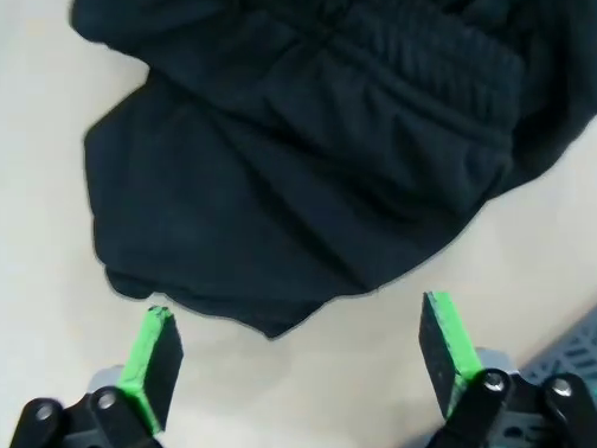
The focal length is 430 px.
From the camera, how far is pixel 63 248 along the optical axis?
0.23 meters

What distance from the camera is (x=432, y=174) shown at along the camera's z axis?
0.472 feet

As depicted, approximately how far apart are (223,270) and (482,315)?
155 millimetres

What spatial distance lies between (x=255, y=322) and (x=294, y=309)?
0.068ft

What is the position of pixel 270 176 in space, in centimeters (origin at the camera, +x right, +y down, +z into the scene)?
(-1.0, -1.8, 15.8)

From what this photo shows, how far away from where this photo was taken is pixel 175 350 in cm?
13.1

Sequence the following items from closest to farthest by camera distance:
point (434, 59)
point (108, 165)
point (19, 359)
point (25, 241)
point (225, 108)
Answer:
point (434, 59)
point (225, 108)
point (108, 165)
point (25, 241)
point (19, 359)

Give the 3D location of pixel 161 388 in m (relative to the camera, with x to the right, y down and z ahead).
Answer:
(-0.038, 0.046, 0.111)

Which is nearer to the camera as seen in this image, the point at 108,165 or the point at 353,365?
the point at 108,165

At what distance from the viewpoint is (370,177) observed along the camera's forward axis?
15.2cm

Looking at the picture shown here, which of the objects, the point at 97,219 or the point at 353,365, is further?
the point at 353,365

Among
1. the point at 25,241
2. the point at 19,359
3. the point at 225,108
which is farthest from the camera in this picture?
the point at 19,359

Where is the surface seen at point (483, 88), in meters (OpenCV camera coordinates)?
(0.062, -0.045, 0.131)

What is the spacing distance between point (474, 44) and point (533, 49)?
0.02m

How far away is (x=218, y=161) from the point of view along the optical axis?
0.16 m

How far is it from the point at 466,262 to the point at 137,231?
0.17 meters

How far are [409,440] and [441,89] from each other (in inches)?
9.62

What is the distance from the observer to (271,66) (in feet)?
0.44

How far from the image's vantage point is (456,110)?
13.4 centimetres

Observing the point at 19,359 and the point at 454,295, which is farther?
the point at 19,359

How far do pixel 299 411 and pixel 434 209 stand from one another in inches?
6.83

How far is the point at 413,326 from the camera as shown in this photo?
0.783 feet

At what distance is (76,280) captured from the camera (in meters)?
0.23
